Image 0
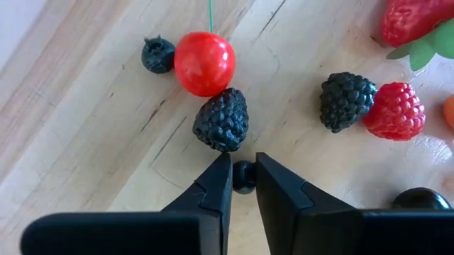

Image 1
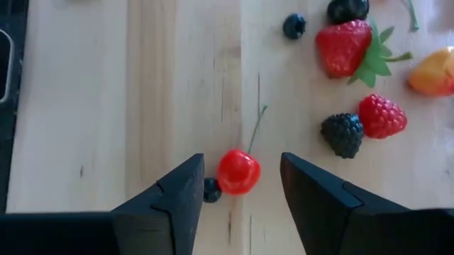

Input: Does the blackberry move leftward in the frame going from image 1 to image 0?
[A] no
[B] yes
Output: B
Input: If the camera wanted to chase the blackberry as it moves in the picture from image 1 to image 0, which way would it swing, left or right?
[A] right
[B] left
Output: B
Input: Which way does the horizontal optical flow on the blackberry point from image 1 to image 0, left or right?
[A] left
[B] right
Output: A
